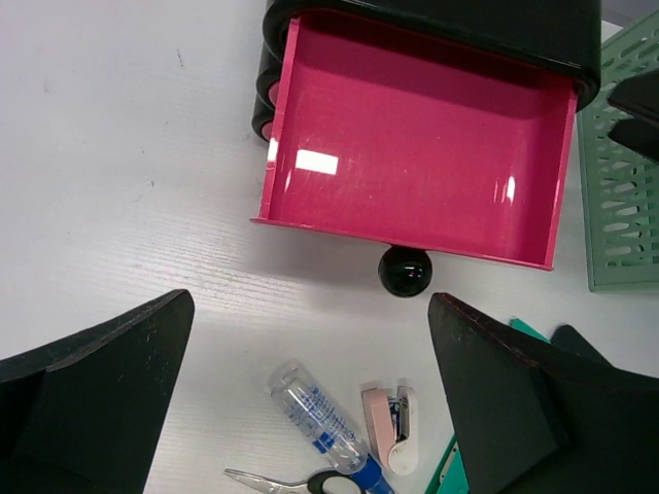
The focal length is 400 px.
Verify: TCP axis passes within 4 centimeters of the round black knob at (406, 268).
No.

